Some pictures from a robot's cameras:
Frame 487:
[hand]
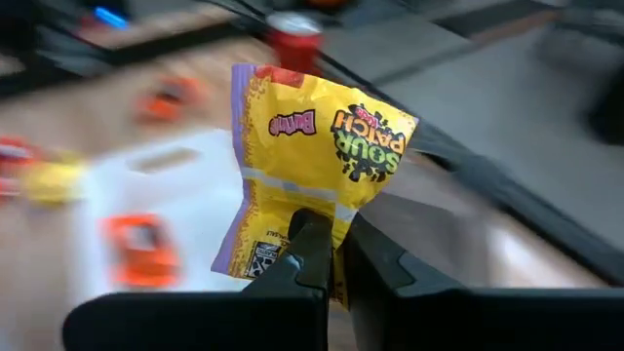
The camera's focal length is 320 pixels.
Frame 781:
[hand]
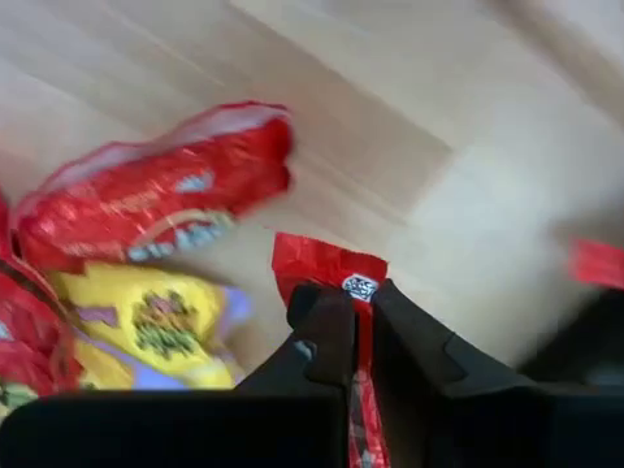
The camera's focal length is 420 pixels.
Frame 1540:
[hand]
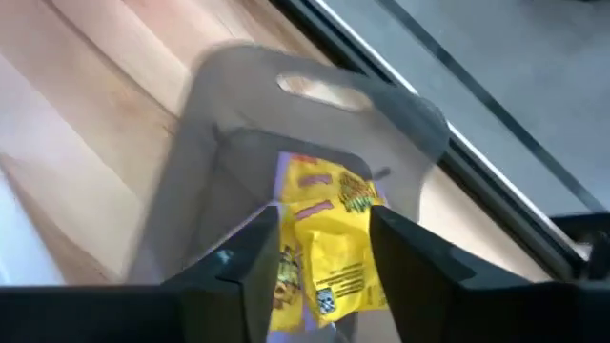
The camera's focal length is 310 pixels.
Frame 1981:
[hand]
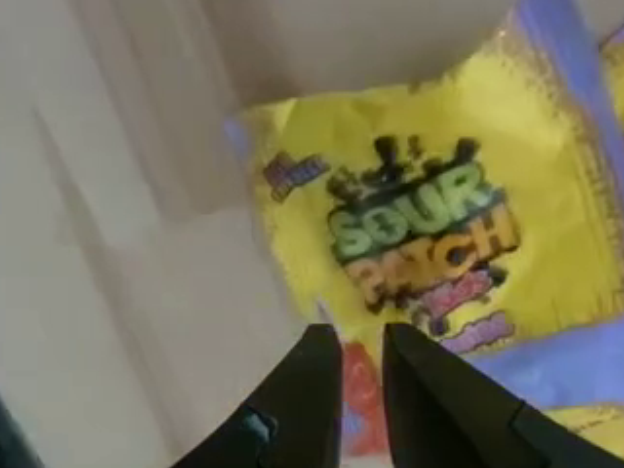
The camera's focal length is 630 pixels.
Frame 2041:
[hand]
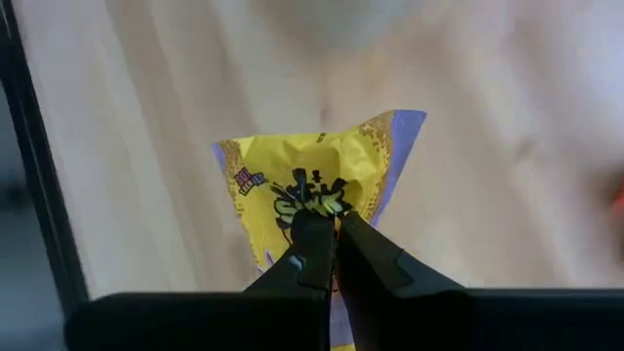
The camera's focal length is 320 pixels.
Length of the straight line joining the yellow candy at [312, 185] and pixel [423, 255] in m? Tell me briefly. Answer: Close to 0.11 m.
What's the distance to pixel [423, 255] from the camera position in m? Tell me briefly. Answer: Depth: 0.19 m.
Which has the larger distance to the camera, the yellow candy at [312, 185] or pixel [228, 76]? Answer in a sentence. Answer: Pixel [228, 76] is more distant.
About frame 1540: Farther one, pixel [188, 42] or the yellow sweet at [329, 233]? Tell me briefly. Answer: Farther: pixel [188, 42]
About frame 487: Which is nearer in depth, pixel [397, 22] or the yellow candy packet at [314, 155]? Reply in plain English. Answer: The yellow candy packet at [314, 155], by the look of it.
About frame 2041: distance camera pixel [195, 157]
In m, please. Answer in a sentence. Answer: The depth is 0.21 m.
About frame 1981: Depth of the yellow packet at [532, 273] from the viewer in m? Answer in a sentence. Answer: The depth is 0.12 m.
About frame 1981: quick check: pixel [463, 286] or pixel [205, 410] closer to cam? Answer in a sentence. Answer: Pixel [463, 286] sits closer.
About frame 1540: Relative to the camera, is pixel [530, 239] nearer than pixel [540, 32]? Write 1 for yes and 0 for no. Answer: 1
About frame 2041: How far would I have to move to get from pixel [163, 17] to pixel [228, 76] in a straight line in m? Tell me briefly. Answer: Roughly 0.07 m in a straight line.
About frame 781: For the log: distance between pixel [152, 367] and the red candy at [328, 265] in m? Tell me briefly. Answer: Around 0.08 m, point to point.
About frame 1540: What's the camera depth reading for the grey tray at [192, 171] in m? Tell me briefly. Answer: 0.22 m, roughly.
